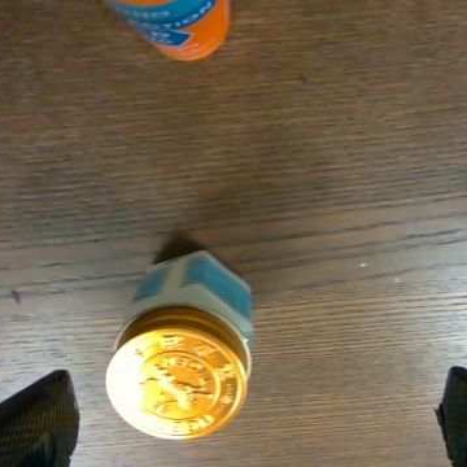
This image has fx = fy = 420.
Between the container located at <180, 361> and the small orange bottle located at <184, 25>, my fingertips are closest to the container.
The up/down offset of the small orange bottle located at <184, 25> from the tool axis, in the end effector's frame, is 7.3 cm up.
